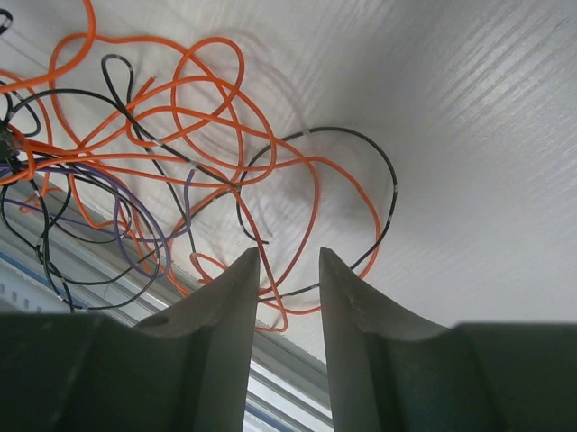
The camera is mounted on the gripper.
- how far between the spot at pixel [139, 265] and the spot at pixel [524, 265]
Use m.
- 0.213 m
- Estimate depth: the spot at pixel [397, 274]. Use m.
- 0.177 m
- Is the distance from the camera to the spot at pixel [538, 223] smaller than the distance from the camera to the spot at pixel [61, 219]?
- Yes
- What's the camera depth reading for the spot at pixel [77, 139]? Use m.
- 0.181 m
